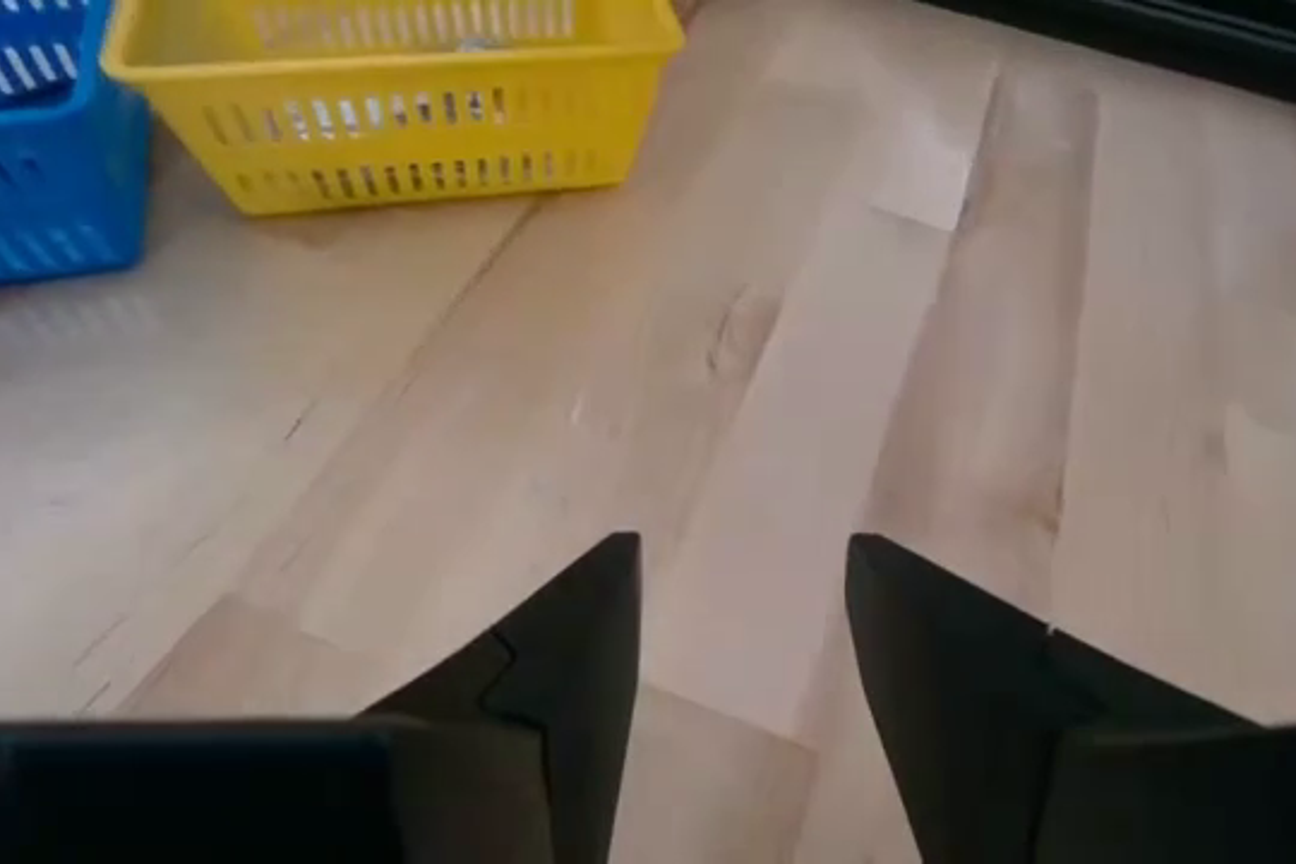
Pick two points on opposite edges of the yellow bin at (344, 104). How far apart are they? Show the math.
Actual size ≈ 13.5 cm
Edge pixels: (154, 106), (651, 106)
Size in pixels = 651 - 154 = 497 px
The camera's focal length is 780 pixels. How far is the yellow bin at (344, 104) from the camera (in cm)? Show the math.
Depth = focal length · actual size / size in pixels = 780 · 13.5 / 497 = 21.2 cm
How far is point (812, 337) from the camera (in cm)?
23.9
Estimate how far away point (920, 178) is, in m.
0.29
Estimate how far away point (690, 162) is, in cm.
28.4
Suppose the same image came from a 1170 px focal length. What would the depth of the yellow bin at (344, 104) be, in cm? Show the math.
Depth = focal length · actual size / size in pixels = 1170 · 13.5 / 497 = 31.8 cm
